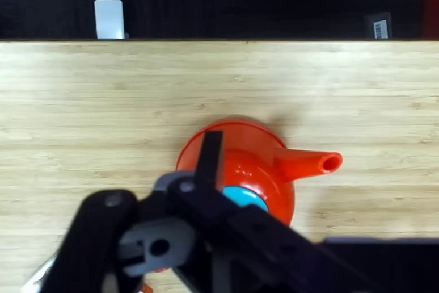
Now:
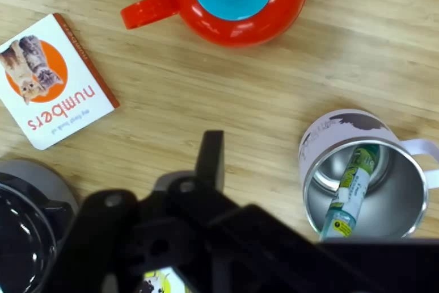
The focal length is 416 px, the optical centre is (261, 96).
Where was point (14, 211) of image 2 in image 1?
out of view
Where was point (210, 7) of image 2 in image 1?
hidden
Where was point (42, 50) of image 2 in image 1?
hidden
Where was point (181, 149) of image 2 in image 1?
out of view
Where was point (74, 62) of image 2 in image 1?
hidden
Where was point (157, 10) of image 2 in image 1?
hidden
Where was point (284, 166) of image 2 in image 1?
out of view
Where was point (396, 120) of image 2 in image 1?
hidden
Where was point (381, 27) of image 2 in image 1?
[364, 177]
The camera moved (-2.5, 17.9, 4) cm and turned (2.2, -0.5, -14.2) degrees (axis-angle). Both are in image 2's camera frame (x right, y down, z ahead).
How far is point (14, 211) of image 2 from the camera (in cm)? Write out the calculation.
Same point in image 1: out of view, so can't triangulate
Estimated depth ≈ 35.2 cm
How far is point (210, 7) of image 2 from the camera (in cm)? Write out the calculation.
Same point in image 1: hidden, so can't triangulate
Estimated depth ≈ 28.5 cm
